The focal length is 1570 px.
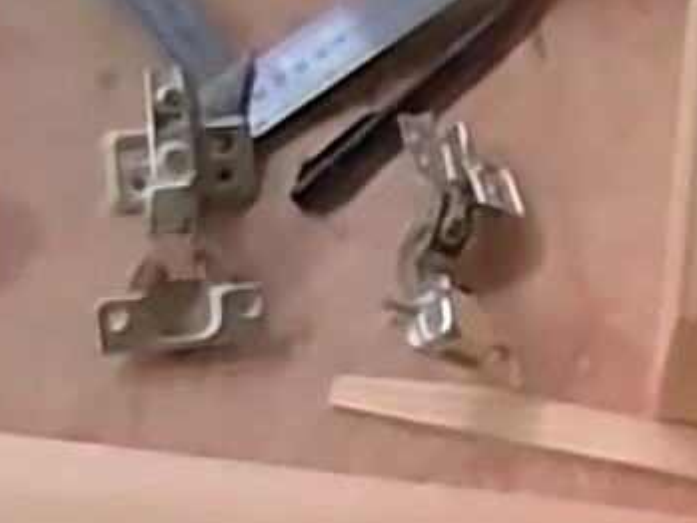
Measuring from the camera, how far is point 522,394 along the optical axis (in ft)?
1.830

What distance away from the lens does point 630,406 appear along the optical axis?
0.559m

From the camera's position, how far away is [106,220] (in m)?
0.603

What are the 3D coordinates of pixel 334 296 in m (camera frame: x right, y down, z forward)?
(-0.005, 0.013, 0.579)

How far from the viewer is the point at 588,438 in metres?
0.549

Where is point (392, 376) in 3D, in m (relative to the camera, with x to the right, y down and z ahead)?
(0.016, 0.041, 0.562)

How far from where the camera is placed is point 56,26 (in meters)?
0.648

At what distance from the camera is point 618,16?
2.070 feet

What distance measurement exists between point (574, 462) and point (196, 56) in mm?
219

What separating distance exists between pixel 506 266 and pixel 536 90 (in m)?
0.081

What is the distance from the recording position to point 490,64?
0.617m

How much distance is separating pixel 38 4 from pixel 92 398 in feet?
0.594

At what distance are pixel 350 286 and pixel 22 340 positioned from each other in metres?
0.121

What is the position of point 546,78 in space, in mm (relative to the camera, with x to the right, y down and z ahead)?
(78, -72, 615)

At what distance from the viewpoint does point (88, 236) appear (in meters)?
0.602

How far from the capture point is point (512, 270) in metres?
0.574
